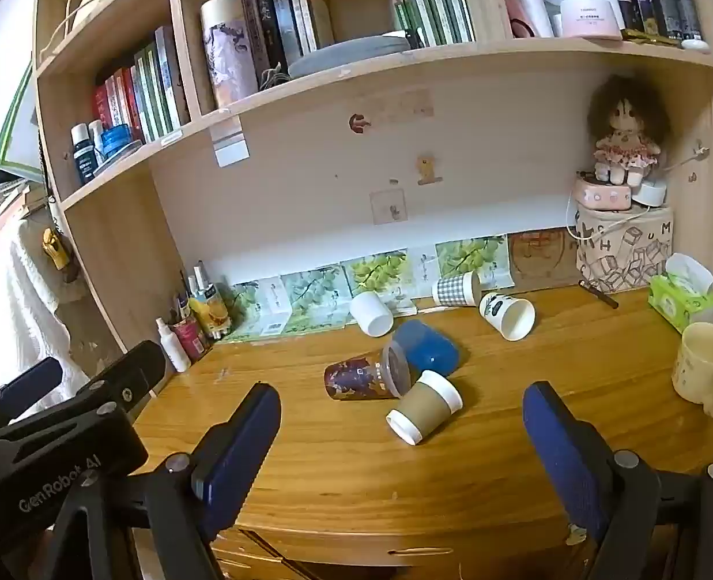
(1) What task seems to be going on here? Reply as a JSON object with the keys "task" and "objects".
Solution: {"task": "picking up or tidying cups", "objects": "cups lying on a desk"}
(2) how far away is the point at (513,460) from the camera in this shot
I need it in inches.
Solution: 14.1
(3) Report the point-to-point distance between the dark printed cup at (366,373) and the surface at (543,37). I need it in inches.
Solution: 19.3
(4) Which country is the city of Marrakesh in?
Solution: Morocco
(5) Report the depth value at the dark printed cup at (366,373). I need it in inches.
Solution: 19.2
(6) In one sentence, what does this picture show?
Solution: A robotic gripper is held over a wooden desk with several items scattered on it, beneath a shelf of books and bottles.
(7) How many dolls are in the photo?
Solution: There is one doll.
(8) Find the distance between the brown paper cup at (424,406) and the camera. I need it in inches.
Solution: 16.4
